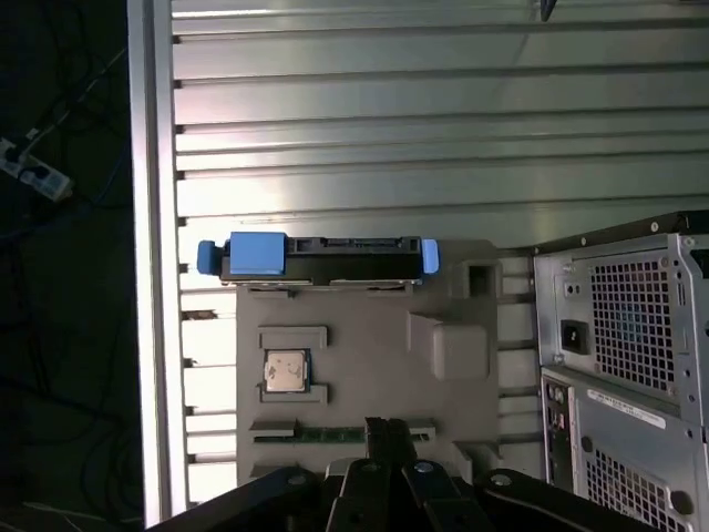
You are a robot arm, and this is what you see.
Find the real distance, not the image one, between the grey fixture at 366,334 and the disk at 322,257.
16.0 cm
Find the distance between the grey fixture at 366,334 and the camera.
36.4 cm
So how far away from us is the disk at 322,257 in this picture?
21.7 cm
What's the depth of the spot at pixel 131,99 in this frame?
37.1 cm
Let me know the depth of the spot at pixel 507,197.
38.0 cm
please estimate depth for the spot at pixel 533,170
38.2 cm
